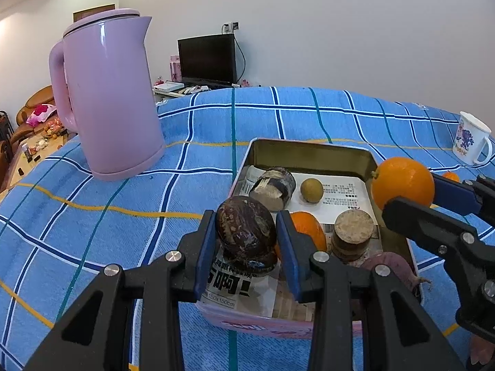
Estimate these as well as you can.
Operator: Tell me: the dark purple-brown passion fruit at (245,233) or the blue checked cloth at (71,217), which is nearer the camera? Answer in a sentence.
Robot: Comparing how far the dark purple-brown passion fruit at (245,233) and the blue checked cloth at (71,217) are from the camera, the nearer is the dark purple-brown passion fruit.
